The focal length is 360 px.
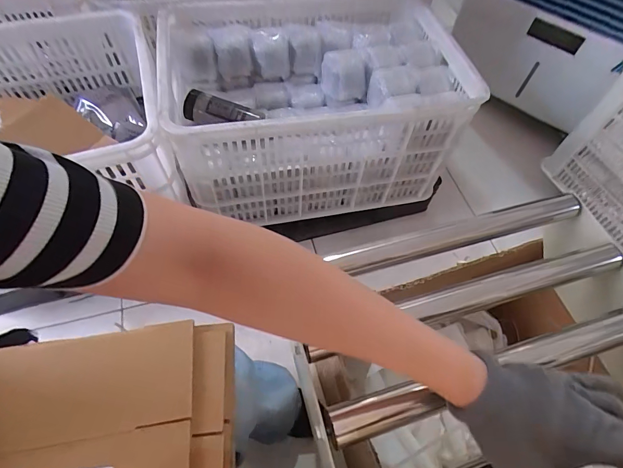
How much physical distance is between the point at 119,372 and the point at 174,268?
0.191 m

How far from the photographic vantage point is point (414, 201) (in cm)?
90.4

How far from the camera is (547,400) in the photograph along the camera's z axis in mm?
250

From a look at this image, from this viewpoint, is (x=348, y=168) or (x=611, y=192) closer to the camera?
(x=348, y=168)

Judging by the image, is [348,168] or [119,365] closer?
[119,365]

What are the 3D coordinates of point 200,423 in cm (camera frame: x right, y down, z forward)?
(-9.8, 16.9, 32.5)

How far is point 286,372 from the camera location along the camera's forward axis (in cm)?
67.5

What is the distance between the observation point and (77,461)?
30.5cm

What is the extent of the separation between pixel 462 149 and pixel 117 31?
88.0cm

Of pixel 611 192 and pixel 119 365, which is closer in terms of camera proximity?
pixel 119 365

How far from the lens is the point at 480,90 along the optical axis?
25.20 inches

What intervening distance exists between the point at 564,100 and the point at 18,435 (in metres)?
1.364

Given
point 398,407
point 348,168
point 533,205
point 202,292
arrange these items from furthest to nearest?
point 348,168 > point 533,205 > point 398,407 > point 202,292

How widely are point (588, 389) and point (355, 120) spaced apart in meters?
0.511

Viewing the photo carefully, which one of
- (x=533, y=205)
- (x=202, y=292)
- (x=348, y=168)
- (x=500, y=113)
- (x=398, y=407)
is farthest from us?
(x=500, y=113)

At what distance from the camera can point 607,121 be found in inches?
30.70

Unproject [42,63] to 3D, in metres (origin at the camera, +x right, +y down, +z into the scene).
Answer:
(-0.567, -0.361, 0.761)

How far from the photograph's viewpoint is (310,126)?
618mm

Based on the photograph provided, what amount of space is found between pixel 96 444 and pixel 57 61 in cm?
79.3

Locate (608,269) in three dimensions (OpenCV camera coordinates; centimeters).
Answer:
(31.9, 3.8, 37.8)

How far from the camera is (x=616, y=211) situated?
2.720 ft

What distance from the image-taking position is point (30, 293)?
32.74 inches

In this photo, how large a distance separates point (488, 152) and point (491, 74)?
9.45 inches
